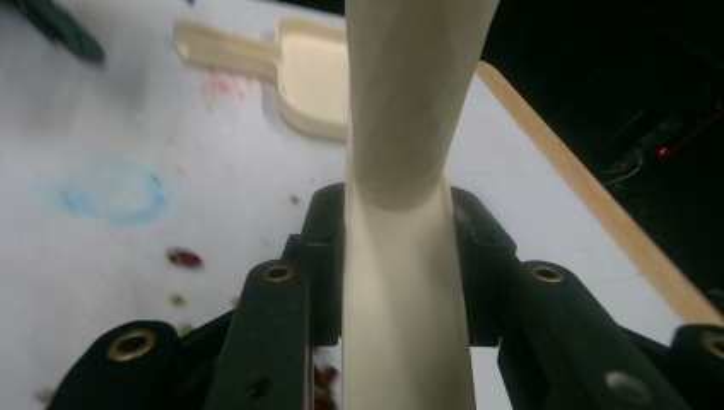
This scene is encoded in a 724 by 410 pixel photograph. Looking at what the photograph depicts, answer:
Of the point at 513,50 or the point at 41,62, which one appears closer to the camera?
the point at 41,62

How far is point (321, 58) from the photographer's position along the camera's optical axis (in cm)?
37.6

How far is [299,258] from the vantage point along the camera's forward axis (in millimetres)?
79

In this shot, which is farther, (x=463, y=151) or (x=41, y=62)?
(x=463, y=151)

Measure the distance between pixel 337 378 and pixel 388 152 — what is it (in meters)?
0.130

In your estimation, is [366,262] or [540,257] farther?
[540,257]

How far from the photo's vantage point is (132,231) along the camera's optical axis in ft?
0.630

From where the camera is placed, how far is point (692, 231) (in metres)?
1.395

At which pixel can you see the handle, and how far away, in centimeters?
[402,257], 8.5 centimeters

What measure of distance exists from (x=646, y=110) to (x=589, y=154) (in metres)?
0.273

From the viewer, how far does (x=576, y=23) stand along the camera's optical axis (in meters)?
1.154

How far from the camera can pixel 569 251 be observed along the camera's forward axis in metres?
0.305

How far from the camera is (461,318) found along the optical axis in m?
0.076

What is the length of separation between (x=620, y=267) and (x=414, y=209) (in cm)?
30.8

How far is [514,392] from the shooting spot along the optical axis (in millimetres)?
70

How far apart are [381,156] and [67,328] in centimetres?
15.7

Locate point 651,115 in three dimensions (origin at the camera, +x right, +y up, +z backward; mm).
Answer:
(1161, 358, -1473)

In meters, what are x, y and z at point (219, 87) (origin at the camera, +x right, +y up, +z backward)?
(-0.113, 0.093, -0.295)
